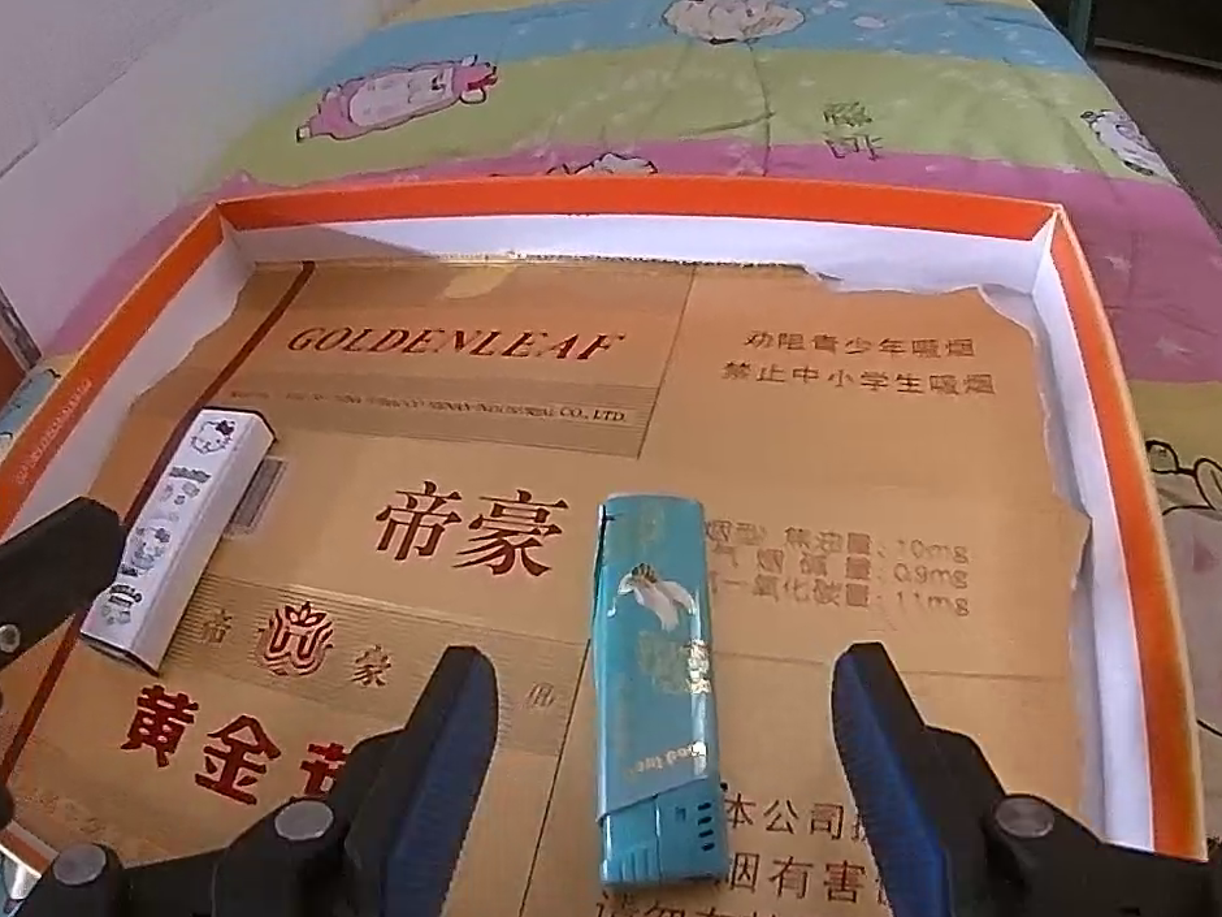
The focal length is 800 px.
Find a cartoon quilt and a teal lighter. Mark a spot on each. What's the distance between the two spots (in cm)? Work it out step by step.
Cartoon quilt: at (703, 66), depth ≈ 37.5 cm
Teal lighter: at (653, 665), depth ≈ 14.6 cm
Offset in the image plane ≈ 23.9 cm
Depth offset = 37.5 - 14.6 = 22.9 cm
Distance = √(offset in the image plane² + depth offset²) = √(23.9² + 22.9²) = 33.1 cm
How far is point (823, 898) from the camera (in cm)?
12.6
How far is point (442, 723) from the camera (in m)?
0.098
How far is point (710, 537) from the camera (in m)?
0.178
